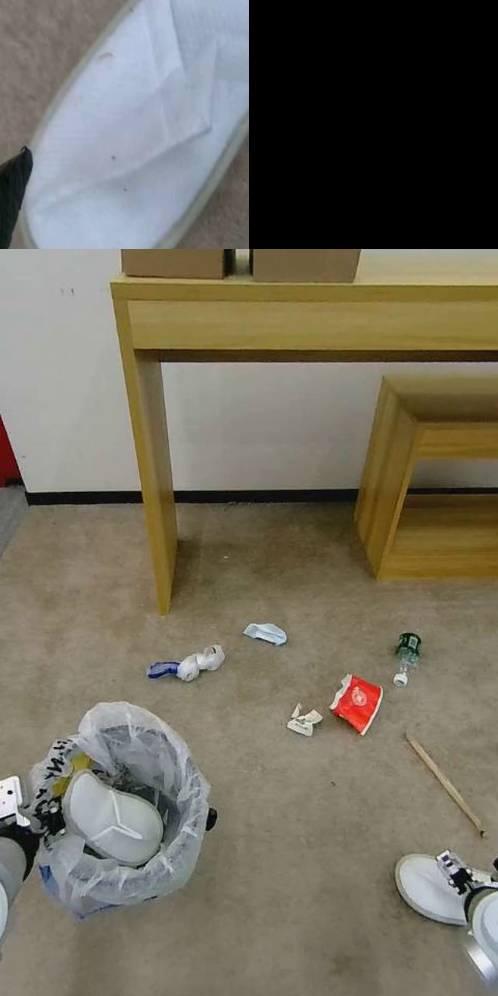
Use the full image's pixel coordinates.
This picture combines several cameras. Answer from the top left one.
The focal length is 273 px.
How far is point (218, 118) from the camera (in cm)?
16.7
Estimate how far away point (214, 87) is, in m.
0.16
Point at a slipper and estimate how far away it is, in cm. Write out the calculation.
Position in the image: (168, 127)
Opposite edges: (86, 54), (242, 143)
Size in the image = sqrt((242 - 86)^2 + (143 - 54)^2) = 180 px
Actual size ≈ 10.5 cm
Distance = focal length * actual size / size in the image = 273 * 10.5 / 180 = 15.9 cm
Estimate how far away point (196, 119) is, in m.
0.16
